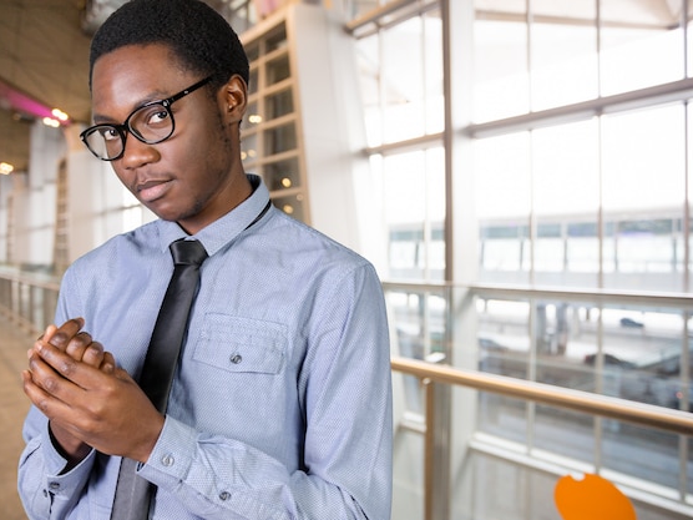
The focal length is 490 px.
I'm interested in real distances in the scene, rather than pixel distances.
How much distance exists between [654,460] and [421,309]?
11.6 feet

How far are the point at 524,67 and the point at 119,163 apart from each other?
6.89 meters

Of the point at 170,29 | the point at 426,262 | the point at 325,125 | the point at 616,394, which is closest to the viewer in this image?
the point at 170,29

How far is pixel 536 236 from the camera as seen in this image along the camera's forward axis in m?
6.86

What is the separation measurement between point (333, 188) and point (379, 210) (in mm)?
1475

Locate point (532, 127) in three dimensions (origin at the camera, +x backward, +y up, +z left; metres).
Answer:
(-6.08, 1.62, -2.28)

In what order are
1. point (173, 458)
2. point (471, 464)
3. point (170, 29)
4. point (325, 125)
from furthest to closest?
point (325, 125) → point (471, 464) → point (170, 29) → point (173, 458)

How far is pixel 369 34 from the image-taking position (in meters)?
7.31

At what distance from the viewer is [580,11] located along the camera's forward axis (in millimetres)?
6167

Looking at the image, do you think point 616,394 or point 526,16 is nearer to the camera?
point 616,394

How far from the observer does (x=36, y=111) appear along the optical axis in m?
1.99

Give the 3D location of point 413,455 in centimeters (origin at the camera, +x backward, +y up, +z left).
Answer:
(-522, -207, -70)

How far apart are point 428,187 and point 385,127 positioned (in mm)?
1107

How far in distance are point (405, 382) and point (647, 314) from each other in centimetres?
282

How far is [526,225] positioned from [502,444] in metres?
3.02

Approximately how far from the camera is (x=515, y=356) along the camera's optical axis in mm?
7080

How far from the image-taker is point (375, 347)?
71 cm

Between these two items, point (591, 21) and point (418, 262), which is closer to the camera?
point (591, 21)

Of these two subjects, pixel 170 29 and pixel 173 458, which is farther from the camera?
pixel 170 29

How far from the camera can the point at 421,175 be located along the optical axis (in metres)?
7.46

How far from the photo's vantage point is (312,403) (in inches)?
28.2

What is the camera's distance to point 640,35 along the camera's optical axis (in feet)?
18.7

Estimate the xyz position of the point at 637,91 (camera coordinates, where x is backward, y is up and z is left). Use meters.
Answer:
(-5.18, 1.75, -3.02)
